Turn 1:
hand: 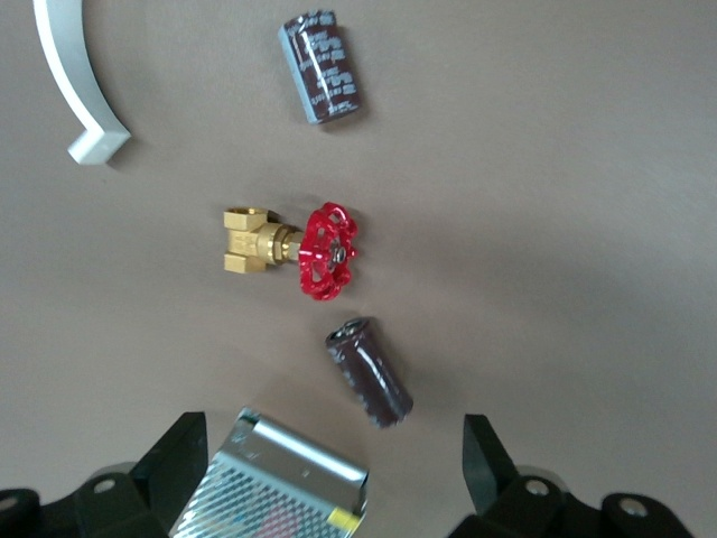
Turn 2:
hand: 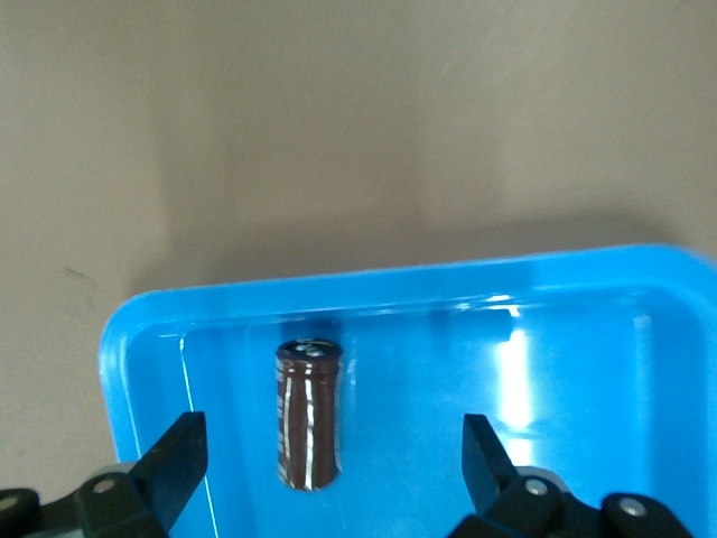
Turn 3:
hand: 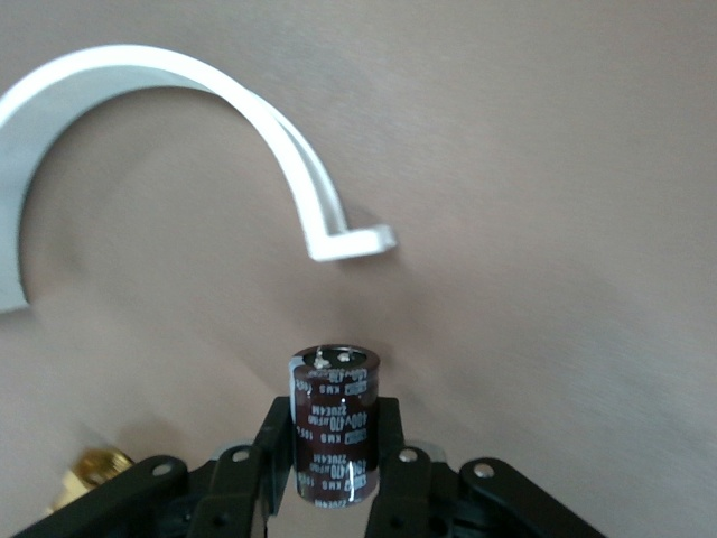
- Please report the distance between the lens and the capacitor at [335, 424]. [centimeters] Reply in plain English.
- 13.4 cm or so.
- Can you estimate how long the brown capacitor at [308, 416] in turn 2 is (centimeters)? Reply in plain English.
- 6.6 cm or so.
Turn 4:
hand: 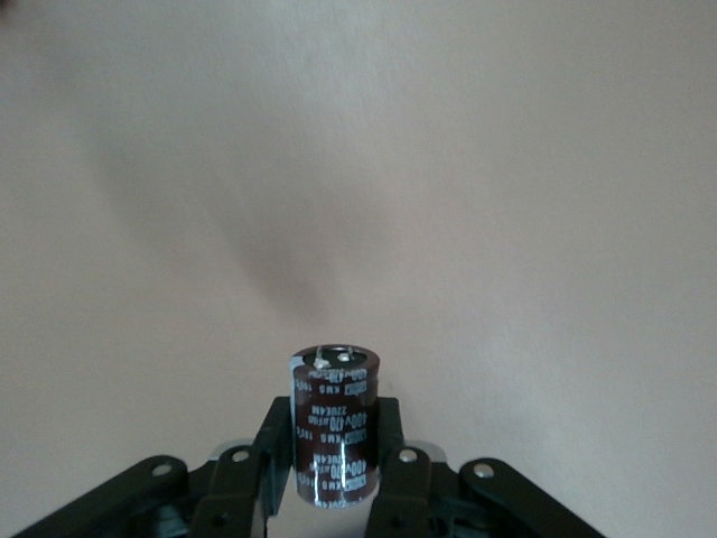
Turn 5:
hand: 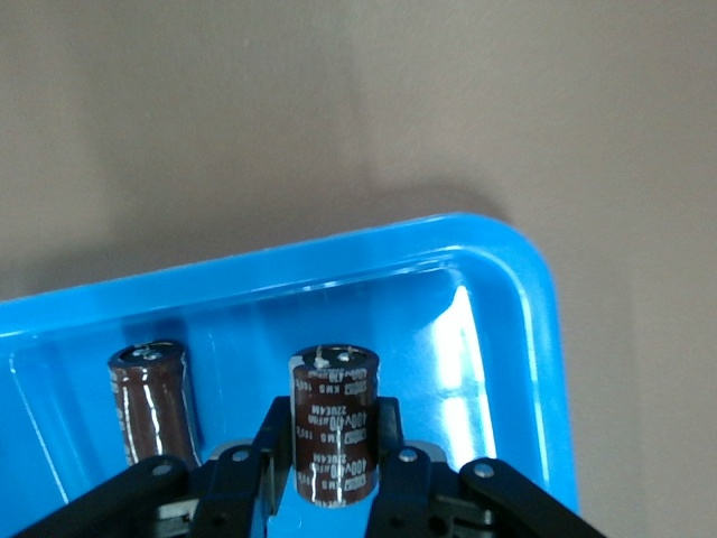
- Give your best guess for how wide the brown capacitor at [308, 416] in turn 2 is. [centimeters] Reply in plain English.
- About 2.5 cm, judging by the image.
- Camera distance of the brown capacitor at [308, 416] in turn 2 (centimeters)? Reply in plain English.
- It's 18.8 cm away.
